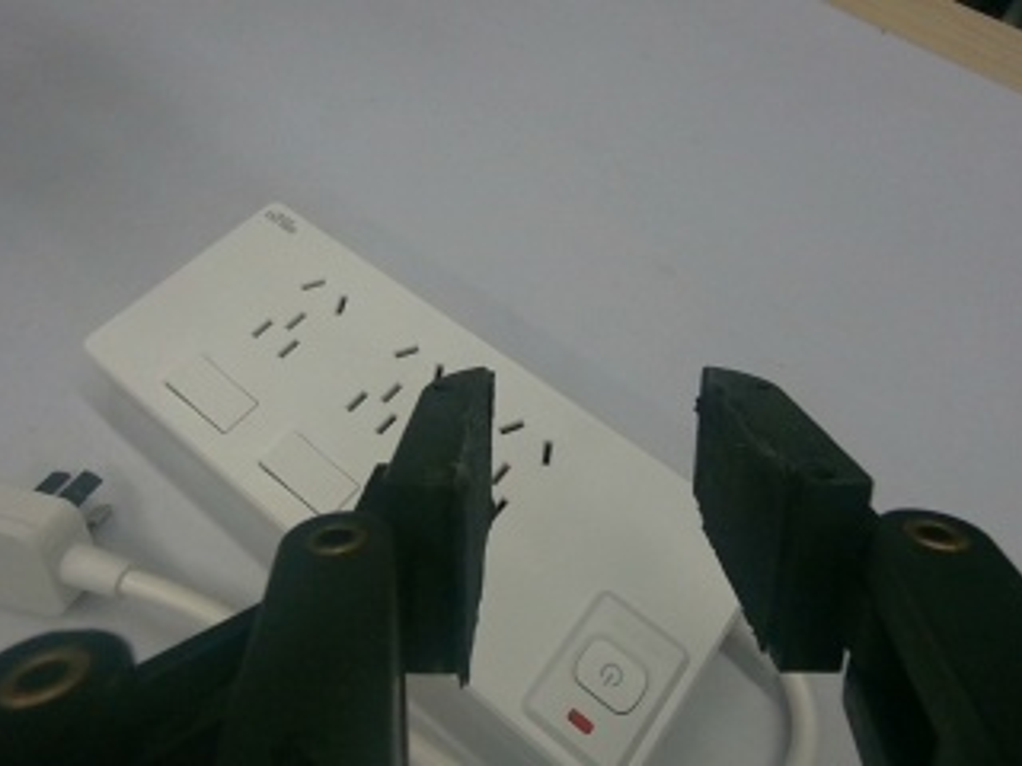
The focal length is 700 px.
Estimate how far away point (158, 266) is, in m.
0.272
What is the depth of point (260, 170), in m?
0.301
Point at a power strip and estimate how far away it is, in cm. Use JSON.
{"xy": [276, 355], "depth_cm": 22.5}
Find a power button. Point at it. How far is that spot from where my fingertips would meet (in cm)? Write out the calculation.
Where the fingertips would meet: at (590, 422), depth ≈ 11.2 cm
Power button: at (608, 675), depth ≈ 17.8 cm
Ahead = object depth - fingertip depth = 17.8 - 11.2 = 6.6 cm
Right of the fingertips ≈ 1.0 cm
Down from the fingertips ≈ 6.9 cm
Straight-line distance = √(ahead² + right² + down²) = √(6.6² + 1.0² + 6.9²) = 9.6 cm
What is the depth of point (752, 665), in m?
0.205
